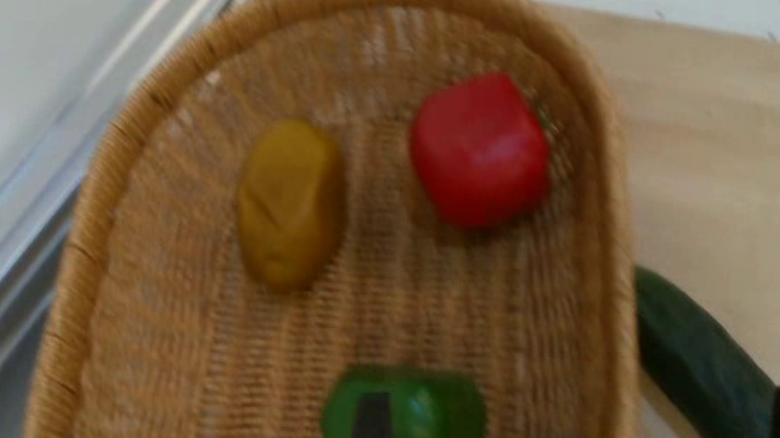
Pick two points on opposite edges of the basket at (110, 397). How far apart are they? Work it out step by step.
Physical span ≈ 26.4 cm
Opposite edges: (61, 277), (629, 244)
Span in pixels = √((629 − 61)² + (277 − 244)²) = 569 px
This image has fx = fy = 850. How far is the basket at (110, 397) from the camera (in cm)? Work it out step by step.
Distance = focal length × physical span ÷ span in pixels = 850 × 26.4 ÷ 569 = 39.4 cm
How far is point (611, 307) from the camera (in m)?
0.363
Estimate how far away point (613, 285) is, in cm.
36.3
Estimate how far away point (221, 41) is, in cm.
46.0
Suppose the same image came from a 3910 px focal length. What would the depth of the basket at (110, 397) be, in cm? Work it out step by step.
Distance = focal length × physical span ÷ span in pixels = 3910 × 26.4 ÷ 569 = 181.4 cm
